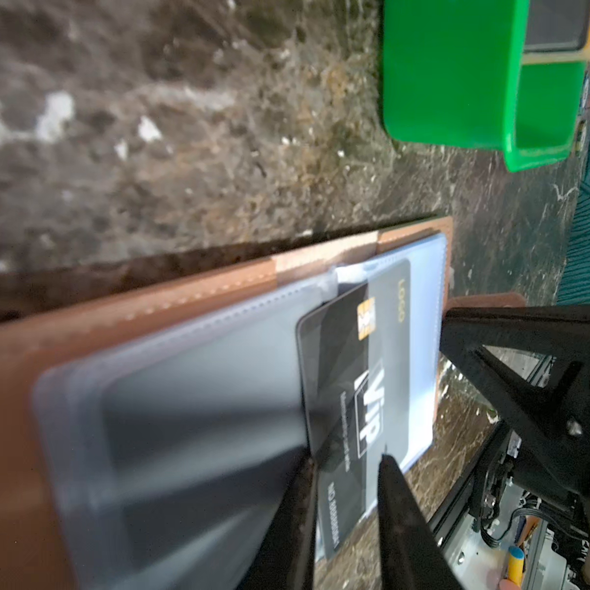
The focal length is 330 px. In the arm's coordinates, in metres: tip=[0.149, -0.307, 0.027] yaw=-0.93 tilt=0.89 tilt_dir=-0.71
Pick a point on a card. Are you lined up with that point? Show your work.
Card: pixel (356, 388)
Where the gripper would land if it went straight down: (324, 464)
Gap right in the image ≈ 0.015 m
Gap up in the image ≈ 0.017 m
Image right, in the arm's axes = (cos(yaw), sin(yaw)) = (cos(-0.93), sin(-0.93)) = (0.598, -0.802)
Image up, in the arm's axes = (-sin(yaw), cos(yaw)) = (0.802, 0.598)
Move = gap right × image right + gap up × image up = 0.015 × (0.598, -0.802) + 0.017 × (0.802, 0.598) = (0.023, -0.002) m
Target = tip + move = (0.149, -0.307) + (0.023, -0.002) = (0.172, -0.309) m
Distance to move = √(0.023² + (-0.002)²) = 0.023 m
Lined up (within 0.02 m)? 0.023 ≥ 0.02, so no
